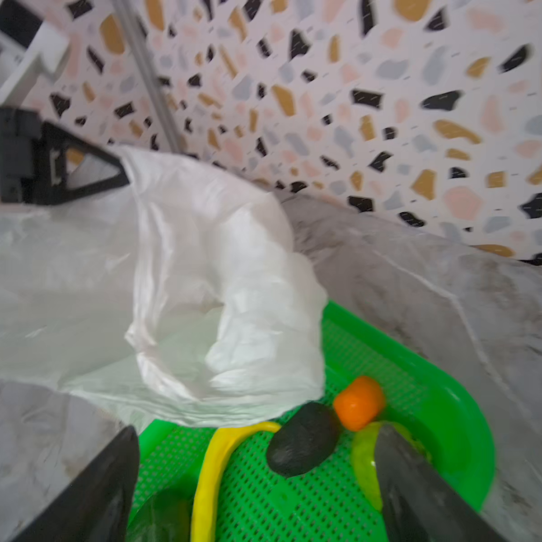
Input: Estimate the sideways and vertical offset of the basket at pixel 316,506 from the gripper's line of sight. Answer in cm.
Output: Right by 6.4cm; down by 28.3cm
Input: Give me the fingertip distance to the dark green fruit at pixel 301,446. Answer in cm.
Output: About 27.2cm
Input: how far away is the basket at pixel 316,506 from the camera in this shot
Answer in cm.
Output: About 33.7cm
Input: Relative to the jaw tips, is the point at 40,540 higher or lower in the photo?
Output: Lower
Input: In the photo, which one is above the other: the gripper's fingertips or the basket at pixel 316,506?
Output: The gripper's fingertips
